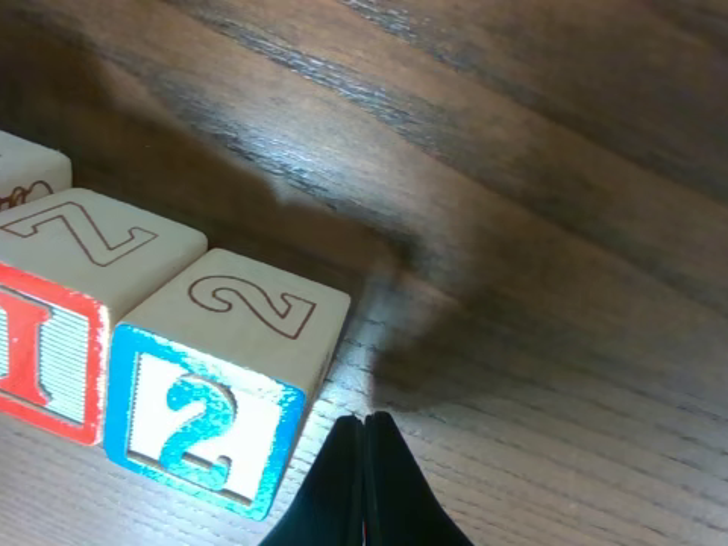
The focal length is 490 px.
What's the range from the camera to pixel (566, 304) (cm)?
8.7
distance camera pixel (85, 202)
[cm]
8.8
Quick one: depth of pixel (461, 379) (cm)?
9.7
